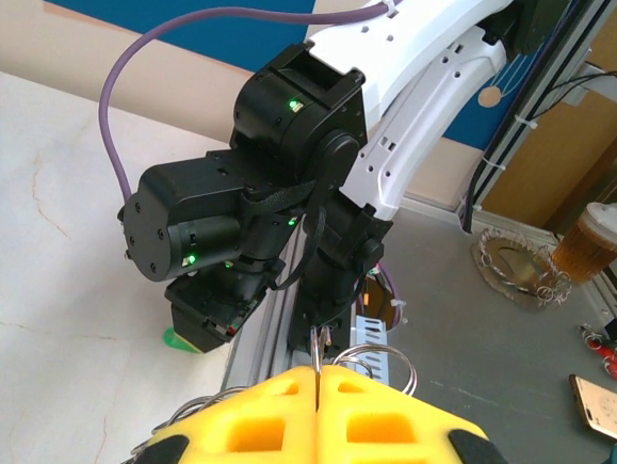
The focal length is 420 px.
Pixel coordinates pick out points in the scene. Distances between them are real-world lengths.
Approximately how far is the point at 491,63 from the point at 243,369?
0.38 m

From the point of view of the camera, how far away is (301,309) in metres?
0.49

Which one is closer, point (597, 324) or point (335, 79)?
point (335, 79)

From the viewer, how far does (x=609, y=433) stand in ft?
1.56

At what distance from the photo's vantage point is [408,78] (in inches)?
11.90

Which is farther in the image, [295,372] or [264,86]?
[264,86]

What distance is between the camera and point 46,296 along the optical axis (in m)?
0.42

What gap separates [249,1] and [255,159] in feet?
1.51

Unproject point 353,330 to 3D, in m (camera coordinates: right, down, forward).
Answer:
(0.054, 0.118, 0.503)

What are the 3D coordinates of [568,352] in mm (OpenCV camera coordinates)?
(368, 170, 583)

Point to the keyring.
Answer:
(375, 347)

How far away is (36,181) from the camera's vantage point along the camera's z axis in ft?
1.75

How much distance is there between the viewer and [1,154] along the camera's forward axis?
552 mm

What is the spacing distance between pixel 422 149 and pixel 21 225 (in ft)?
1.47

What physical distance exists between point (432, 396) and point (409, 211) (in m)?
0.36

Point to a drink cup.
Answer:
[599,239]

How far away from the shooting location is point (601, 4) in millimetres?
555

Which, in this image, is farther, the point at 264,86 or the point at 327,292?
the point at 327,292

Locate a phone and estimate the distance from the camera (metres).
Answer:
(610, 404), 0.511 metres

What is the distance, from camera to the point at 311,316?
482 millimetres
